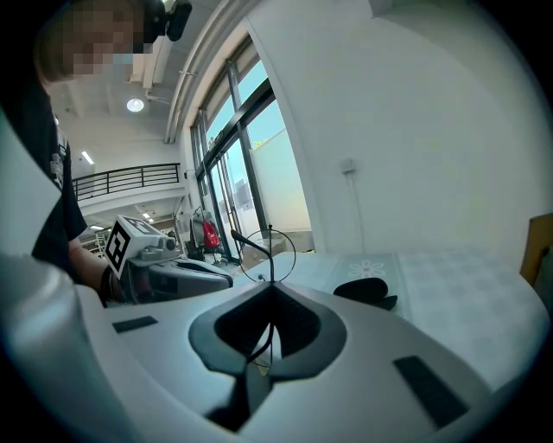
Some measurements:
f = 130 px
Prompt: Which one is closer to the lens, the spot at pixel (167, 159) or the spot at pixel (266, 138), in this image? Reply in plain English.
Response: In the comparison between the spot at pixel (167, 159) and the spot at pixel (266, 138), the closer to the camera is the spot at pixel (266, 138).

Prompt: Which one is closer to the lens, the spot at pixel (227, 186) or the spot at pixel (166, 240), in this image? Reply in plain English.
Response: In the comparison between the spot at pixel (227, 186) and the spot at pixel (166, 240), the closer to the camera is the spot at pixel (166, 240).

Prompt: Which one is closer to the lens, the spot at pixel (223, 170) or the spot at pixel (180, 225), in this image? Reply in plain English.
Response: In the comparison between the spot at pixel (223, 170) and the spot at pixel (180, 225), the closer to the camera is the spot at pixel (223, 170).

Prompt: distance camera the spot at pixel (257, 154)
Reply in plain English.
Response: The camera sees the spot at pixel (257, 154) at a depth of 1.69 m.

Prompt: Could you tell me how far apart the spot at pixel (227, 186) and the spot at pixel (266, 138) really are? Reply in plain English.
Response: The straight-line distance between the spot at pixel (227, 186) and the spot at pixel (266, 138) is 1.18 m.

